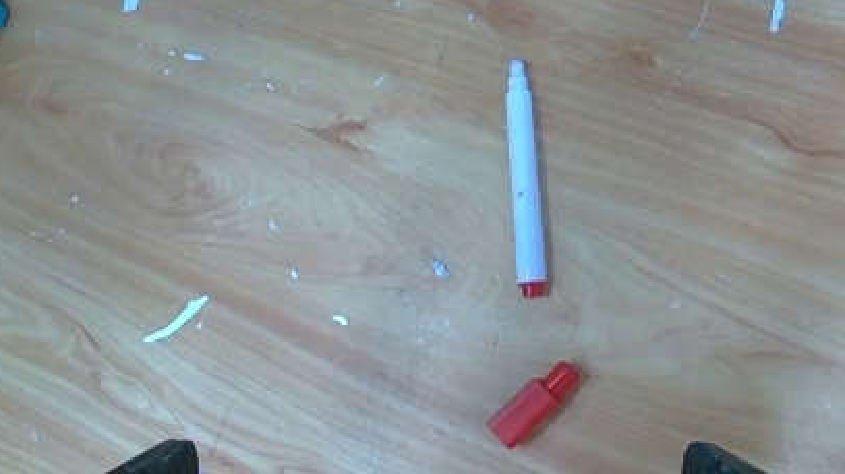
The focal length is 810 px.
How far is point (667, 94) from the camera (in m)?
0.270
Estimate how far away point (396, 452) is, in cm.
29.6
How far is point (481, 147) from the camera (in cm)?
28.9
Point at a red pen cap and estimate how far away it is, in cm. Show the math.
Pixel: (516, 421)
Edges: (498, 437), (573, 367)
Span in the image = sqrt((573 - 498)^2 + (437 - 367)^2) = 103 px
Physical span ≈ 3.5 cm
Depth = focal length * physical span / span in the image = 810 * 3.5 / 103 = 27.5 cm
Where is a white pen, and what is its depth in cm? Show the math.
Pixel: (529, 243)
Edges: (517, 58), (533, 296)
Span in the image = sqrt((533 - 517)^2 + (296 - 58)^2) = 239 px
Physical span ≈ 8.3 cm
Depth = focal length * physical span / span in the image = 810 * 8.3 / 239 = 28.1 cm
